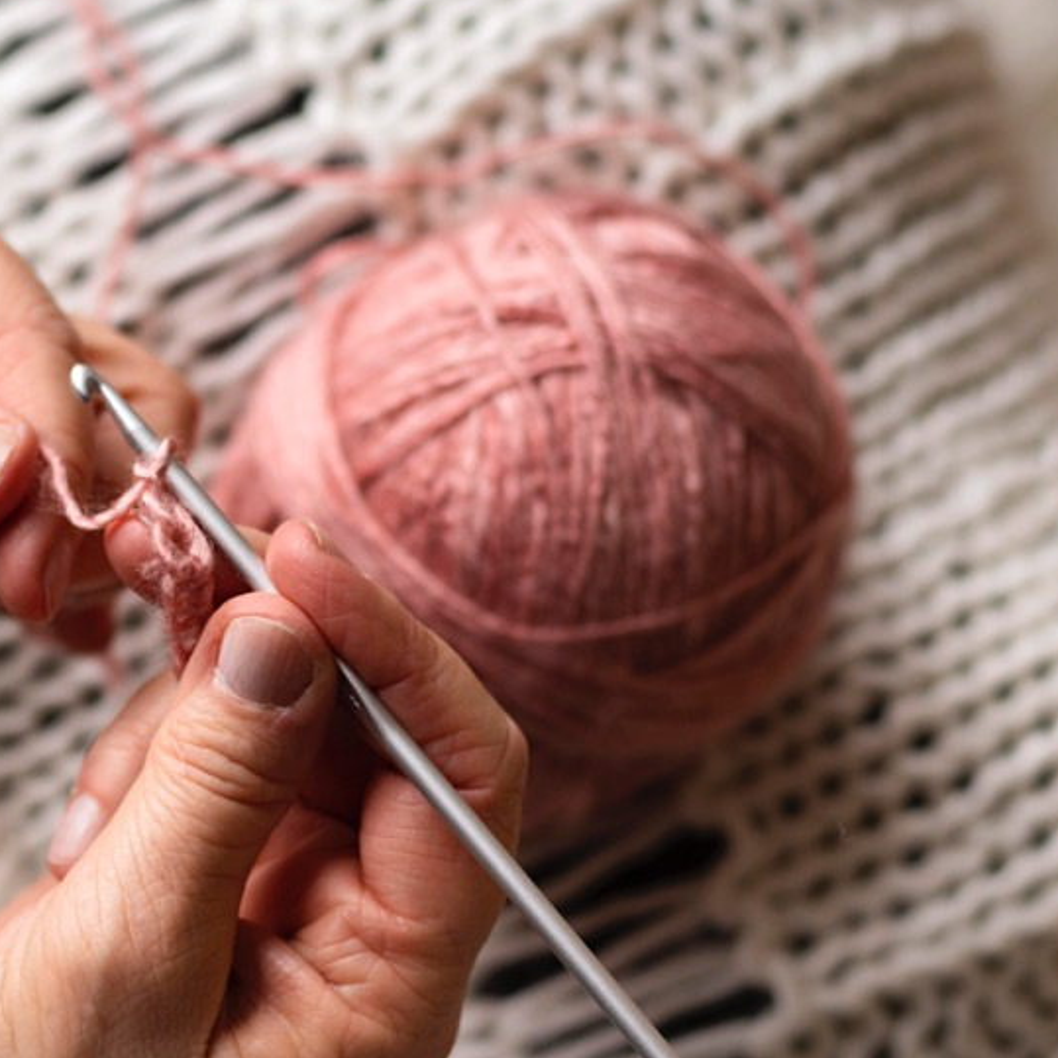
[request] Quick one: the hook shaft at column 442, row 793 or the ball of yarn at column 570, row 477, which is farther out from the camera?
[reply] ball of yarn
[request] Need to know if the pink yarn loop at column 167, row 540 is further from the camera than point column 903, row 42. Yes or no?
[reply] No
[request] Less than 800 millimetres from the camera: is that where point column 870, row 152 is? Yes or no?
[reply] Yes
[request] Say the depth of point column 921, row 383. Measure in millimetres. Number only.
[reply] 452
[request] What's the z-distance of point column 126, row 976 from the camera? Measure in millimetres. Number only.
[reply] 305
